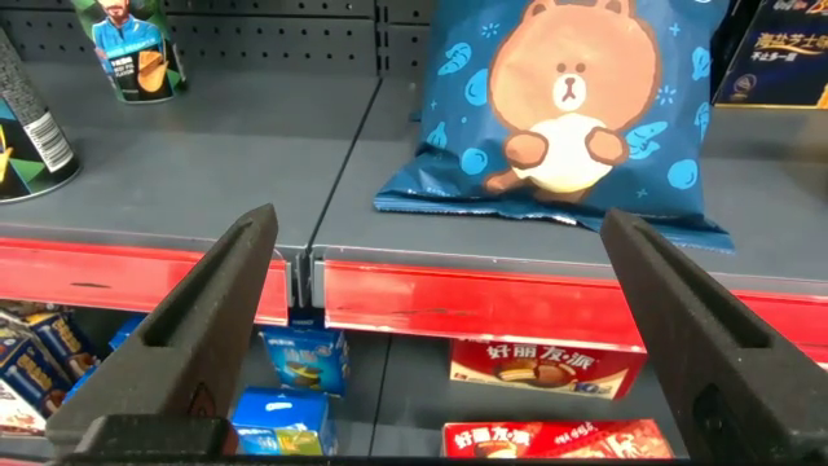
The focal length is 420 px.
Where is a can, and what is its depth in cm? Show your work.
Pixel: (124, 23)
Edge pixels: (98, 58), (169, 32)
Size in pixels = sqrt((169 - 98)**2 + (58 - 32)**2) = 76 px
Physical size ~ 6.5 cm
Depth = focal length * physical size / size in pixels = 420 * 6.5 / 76 = 35.9 cm
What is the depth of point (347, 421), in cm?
60.5
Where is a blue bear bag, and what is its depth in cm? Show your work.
Pixel: (567, 104)
Edge pixels: (422, 125), (708, 125)
Size in pixels = 708 - 422 = 286 px
Physical size ~ 16.4 cm
Depth = focal length * physical size / size in pixels = 420 * 16.4 / 286 = 24.1 cm
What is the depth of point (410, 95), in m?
0.432
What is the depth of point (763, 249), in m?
0.246
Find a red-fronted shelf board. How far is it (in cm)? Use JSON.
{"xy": [117, 277], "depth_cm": 25.6}
